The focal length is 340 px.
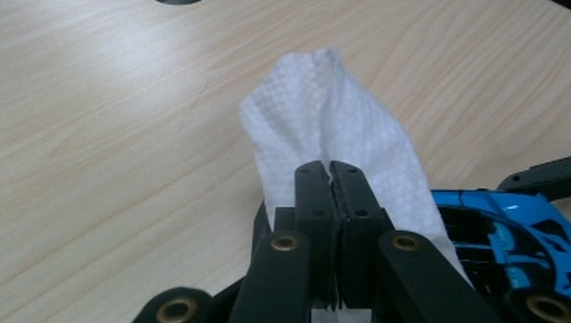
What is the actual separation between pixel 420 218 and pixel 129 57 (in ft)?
0.65

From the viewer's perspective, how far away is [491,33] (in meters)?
0.26

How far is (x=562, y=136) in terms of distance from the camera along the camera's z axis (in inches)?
8.02

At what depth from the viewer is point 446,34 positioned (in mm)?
254

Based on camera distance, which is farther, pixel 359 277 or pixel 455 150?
pixel 455 150

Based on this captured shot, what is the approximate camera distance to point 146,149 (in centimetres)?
17.7

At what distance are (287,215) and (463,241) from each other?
91mm

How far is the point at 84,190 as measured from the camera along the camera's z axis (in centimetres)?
16.2

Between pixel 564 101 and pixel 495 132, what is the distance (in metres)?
0.07

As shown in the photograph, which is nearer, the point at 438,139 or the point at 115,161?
the point at 115,161

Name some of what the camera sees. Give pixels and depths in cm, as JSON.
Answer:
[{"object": "white wipe", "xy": [330, 113], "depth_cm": 12.2}]

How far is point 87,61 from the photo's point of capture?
211 millimetres

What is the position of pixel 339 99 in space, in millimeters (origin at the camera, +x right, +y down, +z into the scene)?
(20, -23, 124)

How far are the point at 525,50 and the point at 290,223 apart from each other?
26.6 centimetres

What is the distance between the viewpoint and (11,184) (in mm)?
161

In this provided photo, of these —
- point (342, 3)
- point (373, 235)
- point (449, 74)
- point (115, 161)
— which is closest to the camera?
point (373, 235)

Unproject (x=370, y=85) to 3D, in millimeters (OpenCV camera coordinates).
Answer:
(55, -49, 216)

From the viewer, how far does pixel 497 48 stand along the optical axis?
25.0cm
